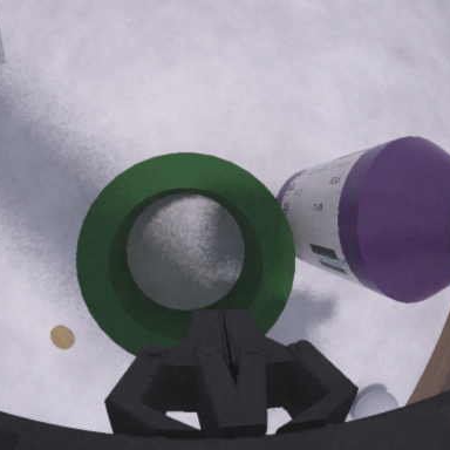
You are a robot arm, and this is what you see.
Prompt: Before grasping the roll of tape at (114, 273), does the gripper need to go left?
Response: Yep.

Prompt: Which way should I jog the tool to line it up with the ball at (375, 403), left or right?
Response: Right.

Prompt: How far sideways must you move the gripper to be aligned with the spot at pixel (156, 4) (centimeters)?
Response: 3.8 centimeters left.

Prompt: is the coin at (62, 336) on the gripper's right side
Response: Nope.

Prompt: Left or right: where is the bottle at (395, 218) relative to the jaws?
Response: Right.

